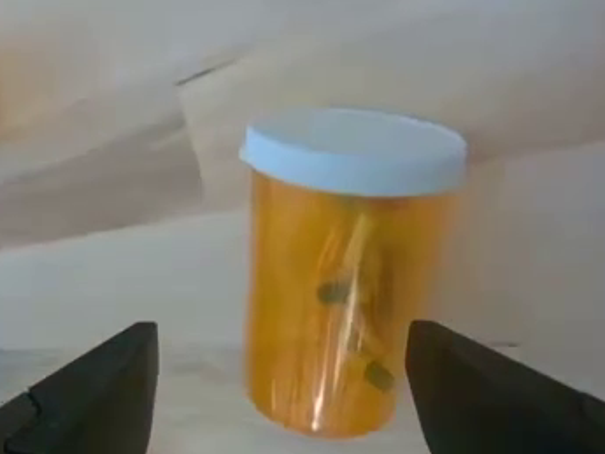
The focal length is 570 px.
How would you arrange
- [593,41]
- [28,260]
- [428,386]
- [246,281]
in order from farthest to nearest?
1. [28,260]
2. [246,281]
3. [593,41]
4. [428,386]

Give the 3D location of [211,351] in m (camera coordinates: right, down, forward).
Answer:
(-0.030, 0.041, 0.183)

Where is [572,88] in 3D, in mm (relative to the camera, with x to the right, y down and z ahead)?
(54, -28, 124)

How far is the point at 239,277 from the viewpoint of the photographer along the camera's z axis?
0.559 feet

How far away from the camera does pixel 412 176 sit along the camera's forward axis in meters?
0.110

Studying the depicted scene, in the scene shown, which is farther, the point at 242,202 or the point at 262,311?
the point at 242,202

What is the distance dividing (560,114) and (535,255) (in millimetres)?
31

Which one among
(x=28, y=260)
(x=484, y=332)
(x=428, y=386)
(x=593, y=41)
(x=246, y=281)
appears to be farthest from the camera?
(x=28, y=260)

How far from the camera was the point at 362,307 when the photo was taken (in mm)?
116

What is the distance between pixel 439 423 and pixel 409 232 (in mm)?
39

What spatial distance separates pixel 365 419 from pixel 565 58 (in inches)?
3.36

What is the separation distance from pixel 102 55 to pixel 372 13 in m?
0.085

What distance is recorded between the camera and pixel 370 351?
119 millimetres

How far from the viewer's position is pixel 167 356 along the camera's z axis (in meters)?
0.192

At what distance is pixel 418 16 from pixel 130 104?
0.287ft

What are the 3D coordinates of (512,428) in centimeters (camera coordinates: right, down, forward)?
(2.7, 2.6, 7.6)

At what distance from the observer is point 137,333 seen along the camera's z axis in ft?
0.312

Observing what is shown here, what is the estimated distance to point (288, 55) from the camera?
146 mm

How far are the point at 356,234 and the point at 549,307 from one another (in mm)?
55

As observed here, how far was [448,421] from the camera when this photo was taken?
0.301 ft

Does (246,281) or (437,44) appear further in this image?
(246,281)

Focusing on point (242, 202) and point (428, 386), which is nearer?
point (428, 386)

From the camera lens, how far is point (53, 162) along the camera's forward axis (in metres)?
0.191
